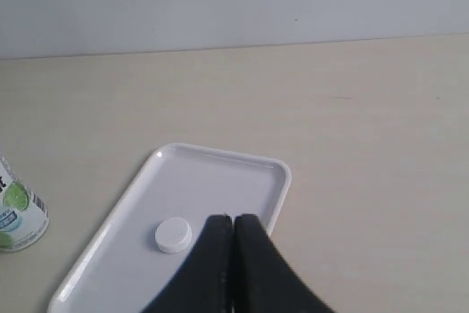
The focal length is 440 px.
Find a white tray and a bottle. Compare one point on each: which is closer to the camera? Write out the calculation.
White tray: at (189, 182), depth ≈ 55.2 cm
Bottle: at (9, 211), depth ≈ 49.3 cm
Depths: 49.3 < 55.2
Closer: bottle
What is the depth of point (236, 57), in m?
0.741
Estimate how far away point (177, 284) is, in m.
0.083
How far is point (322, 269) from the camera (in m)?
0.436
